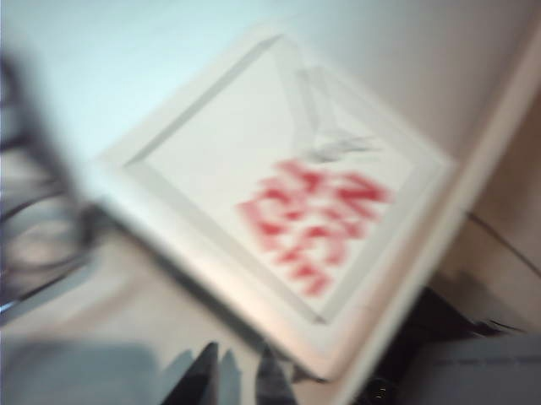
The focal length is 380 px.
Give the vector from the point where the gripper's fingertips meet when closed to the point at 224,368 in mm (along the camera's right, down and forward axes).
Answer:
(-8, 15, 30)

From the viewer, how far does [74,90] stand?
127 mm

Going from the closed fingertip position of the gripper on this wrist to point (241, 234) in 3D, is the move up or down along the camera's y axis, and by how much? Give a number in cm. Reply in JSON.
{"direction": "up", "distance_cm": 2.8}

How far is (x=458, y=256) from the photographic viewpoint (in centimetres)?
112.3

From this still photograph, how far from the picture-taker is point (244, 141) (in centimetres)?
13.4

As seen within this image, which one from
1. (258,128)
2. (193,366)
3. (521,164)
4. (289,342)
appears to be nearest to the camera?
(193,366)

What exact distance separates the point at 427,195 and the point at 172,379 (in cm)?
10.8

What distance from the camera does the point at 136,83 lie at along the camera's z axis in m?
0.13

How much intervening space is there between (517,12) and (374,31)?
9.1cm

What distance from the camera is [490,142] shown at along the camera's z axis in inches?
6.93

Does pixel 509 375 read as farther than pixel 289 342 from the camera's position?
Yes

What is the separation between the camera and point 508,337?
59.1cm

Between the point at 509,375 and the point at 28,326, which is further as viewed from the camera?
the point at 509,375

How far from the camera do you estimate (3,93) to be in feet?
0.40

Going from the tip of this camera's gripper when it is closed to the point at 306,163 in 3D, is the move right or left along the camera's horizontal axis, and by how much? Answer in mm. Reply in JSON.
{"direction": "right", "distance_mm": 19}

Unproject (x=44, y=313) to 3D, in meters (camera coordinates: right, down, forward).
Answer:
(-0.072, 0.034, 0.120)

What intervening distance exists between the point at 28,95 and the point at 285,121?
84 millimetres

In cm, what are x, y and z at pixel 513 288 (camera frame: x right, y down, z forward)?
(69.1, 25.1, 113.1)

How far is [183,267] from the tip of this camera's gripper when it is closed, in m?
0.04

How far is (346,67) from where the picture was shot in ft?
0.51

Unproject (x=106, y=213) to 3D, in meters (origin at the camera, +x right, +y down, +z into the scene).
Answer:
(-0.059, 0.003, 0.133)

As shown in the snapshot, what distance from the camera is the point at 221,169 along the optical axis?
0.421ft

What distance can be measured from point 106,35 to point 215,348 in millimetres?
113

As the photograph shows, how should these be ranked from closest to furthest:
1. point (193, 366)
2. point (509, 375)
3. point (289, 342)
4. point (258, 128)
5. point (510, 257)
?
point (193, 366)
point (289, 342)
point (258, 128)
point (509, 375)
point (510, 257)

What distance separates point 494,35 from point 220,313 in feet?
0.59
